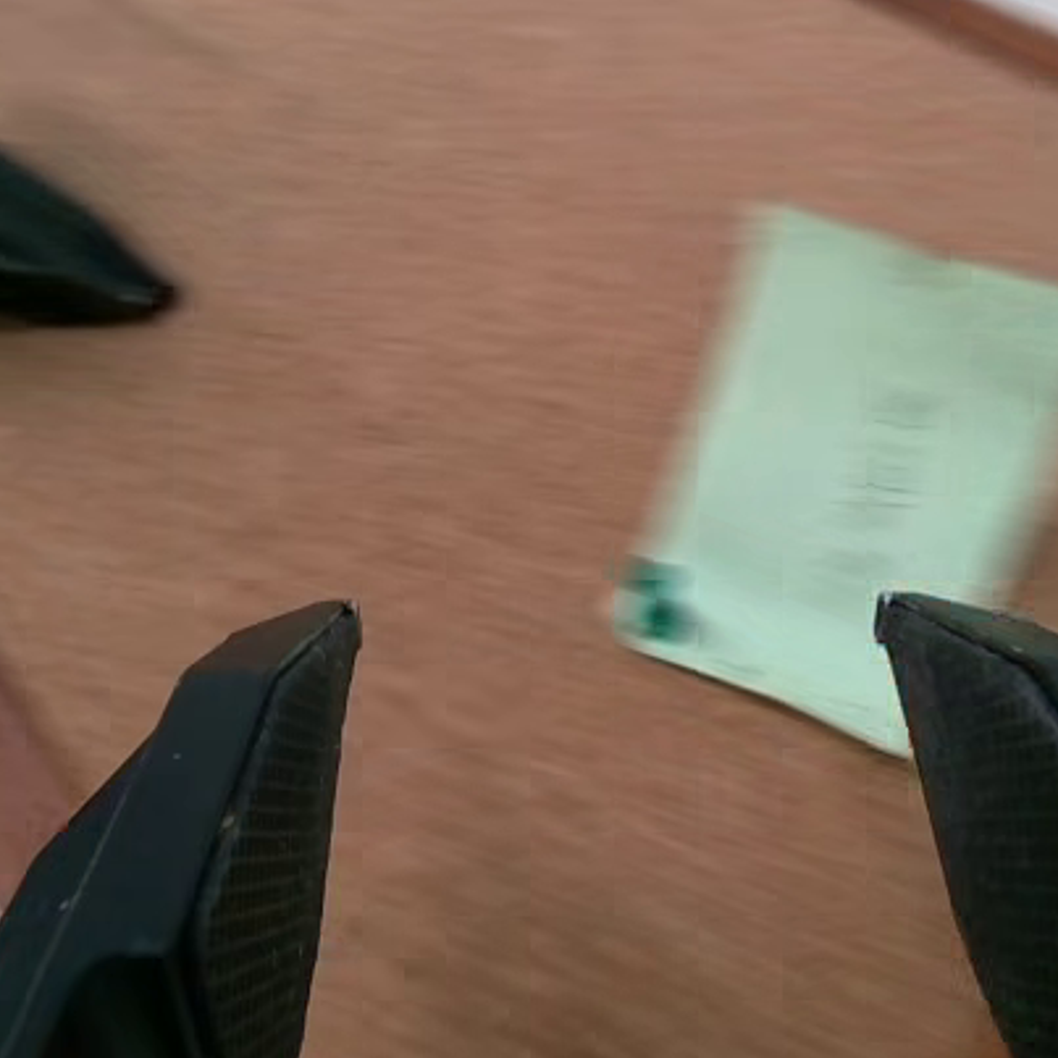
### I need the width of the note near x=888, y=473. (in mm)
59 mm

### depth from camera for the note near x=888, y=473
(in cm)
16.5 cm

